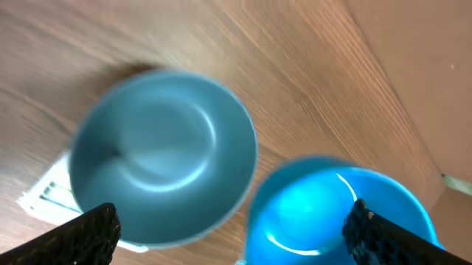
In order to be centred horizontally, the blue scoop seen at column 307, row 195 would have to be shifted to the left.
In order to be centred horizontally, the bowl seen at column 164, row 148 would have to be shifted to the right.
The vertical direction in the picture that takes the blue scoop seen at column 307, row 195 to the bowl seen at column 164, row 148 is up.
the depth move for the blue scoop seen at column 307, row 195 to reach the bowl seen at column 164, row 148, relative to the camera, is farther
